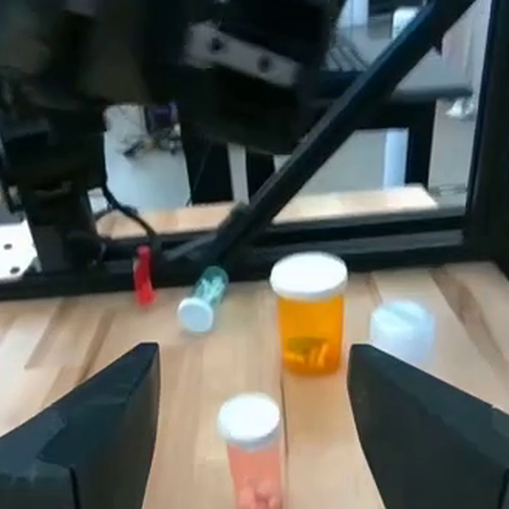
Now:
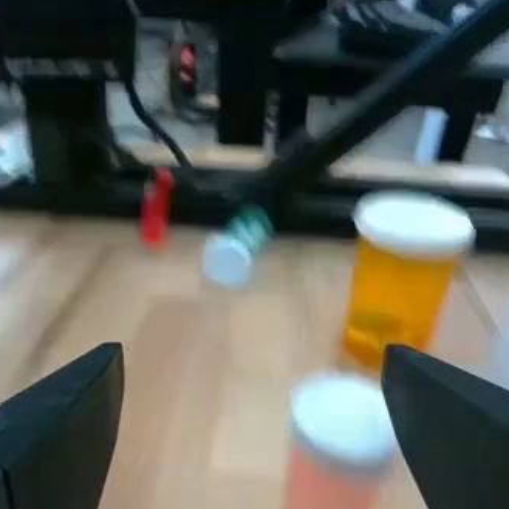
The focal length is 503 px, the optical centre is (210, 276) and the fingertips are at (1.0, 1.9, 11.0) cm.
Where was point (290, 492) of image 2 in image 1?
[234, 467]
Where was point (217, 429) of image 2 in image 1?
[198, 436]
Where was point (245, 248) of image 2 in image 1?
[207, 303]
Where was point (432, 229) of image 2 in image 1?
[320, 277]
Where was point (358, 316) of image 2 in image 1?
[288, 342]
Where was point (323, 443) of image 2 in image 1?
[238, 435]
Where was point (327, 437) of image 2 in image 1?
[239, 431]
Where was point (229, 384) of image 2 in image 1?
[205, 403]
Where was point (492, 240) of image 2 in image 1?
[400, 259]
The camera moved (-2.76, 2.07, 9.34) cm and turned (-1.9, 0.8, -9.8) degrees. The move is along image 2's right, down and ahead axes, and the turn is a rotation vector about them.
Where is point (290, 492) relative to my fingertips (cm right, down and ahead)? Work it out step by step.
In image 1: (234, 467)
Lens distortion: small
Without the rotation = (234, 467) rotated by (1.9, -0.8, 9.8) degrees = (196, 449)
Disparity in x = 196 − 290 = -94 px
Pixels from centre = 196 − 210 = -14 px
Depth = (focal length × move right − pixels from centre × move ahead) / disparity = (503 × (-2.76) − (-14) × 9.34) / (-94) = (-1388.28 − (-130.76)) / (-94) = -1257.52 / (-94) = 13.4 cm
Right of the camera = (x − centre x) × depth / focal length = (290 − 210) × 13.4 / 503 = 2.1 cm
Down from the camera = (y − centre y) × depth / focal length = (492 − 276) × 13.4 / 503 = 5.8 cm
From the fingertips = (right, down, depth) − fingertips = (2.1, 5.8, 13.4) − (1.0, 1.9, 11.0) = (1.1, 3.9, 2.4) cm
Would closing now pinch that exact spot? no
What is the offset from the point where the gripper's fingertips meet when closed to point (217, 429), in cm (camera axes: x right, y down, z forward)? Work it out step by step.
In image 1: (198, 436)
Lens distortion: small
Without the rotation = (198, 436) rotated by (1.9, -0.8, 9.8) degrees = (166, 413)
Disparity in x = 166 − 217 = -51 px
Pixels from centre = 166 − 210 = -44 px
Depth = (focal length × move right − pixels from centre × move ahead) / disparity = (503 × (-2.76) − (-44) × 9.34) / (-51) = (-1388.28 − (-410.96)) / (-51) = -977.32 / (-51) = 19.2 cm
Right of the camera = (x − centre x) × depth / focal length = (217 − 210) × 19.2 / 503 = 0.3 cm
Down from the camera = (y − centre y) × depth / focal length = (429 − 276) × 19.2 / 503 = 5.8 cm
From the fingertips = (right, down, depth) − fingertips = (0.3, 5.8, 19.2) − (1.0, 1.9, 11.0) = (-0.7, 3.9, 8.2) cm
Would closing now pinch that exact spot? no
